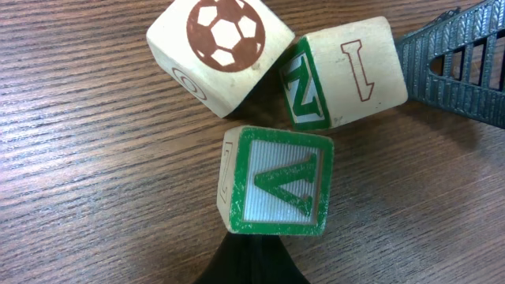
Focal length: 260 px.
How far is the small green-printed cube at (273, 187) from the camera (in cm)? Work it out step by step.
Real size: about 3.0 cm
Edge pixels: (268, 233), (280, 130)
Size in the image = sqrt((280 - 268)^2 + (233 - 130)^2) = 104 px
Distance from the camera = focal length * real size / size in the image = 260 * 3.0 / 104 = 7.5 cm
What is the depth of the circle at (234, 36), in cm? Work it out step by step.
Real size: about 2.1 cm
Edge pixels: (188, 36), (265, 36)
Size in the image = 265 - 188 = 77 px
Distance from the camera = focal length * real size / size in the image = 260 * 2.1 / 77 = 7.1 cm
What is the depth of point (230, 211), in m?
0.071
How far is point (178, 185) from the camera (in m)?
0.097
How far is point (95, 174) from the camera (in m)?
0.090
